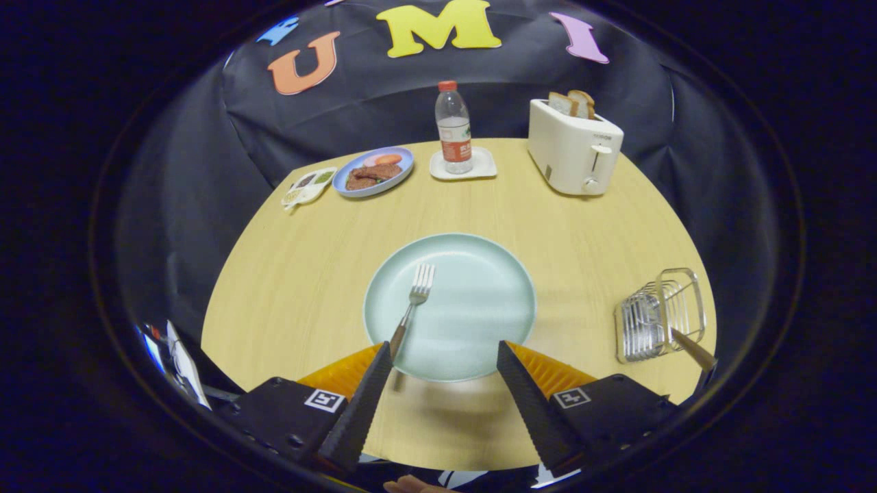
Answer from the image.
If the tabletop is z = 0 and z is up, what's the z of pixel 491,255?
0.6 inches.
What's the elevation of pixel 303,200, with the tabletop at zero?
0.7 inches.
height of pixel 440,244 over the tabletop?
0.7 inches.
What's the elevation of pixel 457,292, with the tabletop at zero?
0.0 inches.
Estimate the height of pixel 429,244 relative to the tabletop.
0.8 inches.
